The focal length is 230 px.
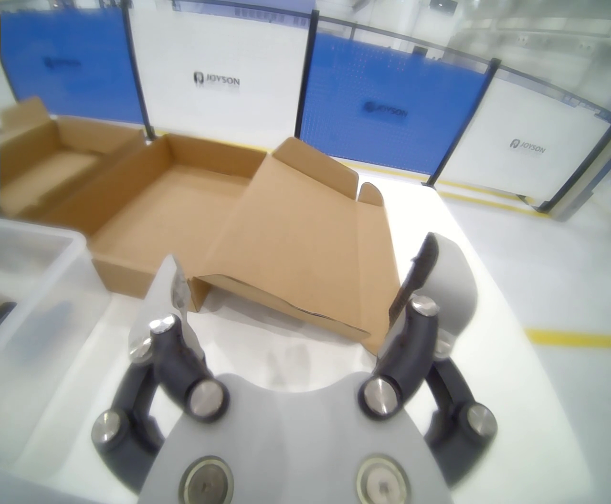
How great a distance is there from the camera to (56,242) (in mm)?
205

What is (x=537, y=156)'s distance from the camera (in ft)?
7.59

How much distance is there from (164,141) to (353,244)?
419 mm

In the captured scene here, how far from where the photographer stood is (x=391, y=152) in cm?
235.2

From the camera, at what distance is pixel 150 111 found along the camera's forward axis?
220.9 centimetres

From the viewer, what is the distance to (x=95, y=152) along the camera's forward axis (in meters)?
0.47

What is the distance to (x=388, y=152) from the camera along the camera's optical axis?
2360 millimetres

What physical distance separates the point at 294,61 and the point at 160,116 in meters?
1.42

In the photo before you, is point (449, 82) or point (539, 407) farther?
point (449, 82)

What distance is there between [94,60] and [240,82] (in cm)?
135.6

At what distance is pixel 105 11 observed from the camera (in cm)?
164.5

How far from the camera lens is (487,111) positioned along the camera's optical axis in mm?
2059

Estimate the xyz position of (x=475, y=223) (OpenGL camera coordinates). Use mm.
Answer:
(1720, 185, -2214)

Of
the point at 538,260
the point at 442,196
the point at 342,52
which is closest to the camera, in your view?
the point at 342,52

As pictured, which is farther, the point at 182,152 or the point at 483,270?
the point at 182,152

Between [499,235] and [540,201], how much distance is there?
1.33 metres

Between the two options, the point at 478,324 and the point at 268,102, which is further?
the point at 268,102

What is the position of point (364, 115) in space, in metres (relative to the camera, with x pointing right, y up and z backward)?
(0.584, 1.175, -2.110)

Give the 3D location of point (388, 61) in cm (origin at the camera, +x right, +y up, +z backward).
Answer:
(71.1, 148.0, -181.5)

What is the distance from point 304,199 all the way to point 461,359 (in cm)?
32.5

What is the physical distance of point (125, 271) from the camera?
0.769ft

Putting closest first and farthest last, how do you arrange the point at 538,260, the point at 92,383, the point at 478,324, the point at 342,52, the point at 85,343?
1. the point at 92,383
2. the point at 85,343
3. the point at 478,324
4. the point at 342,52
5. the point at 538,260

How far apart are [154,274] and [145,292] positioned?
0.171ft
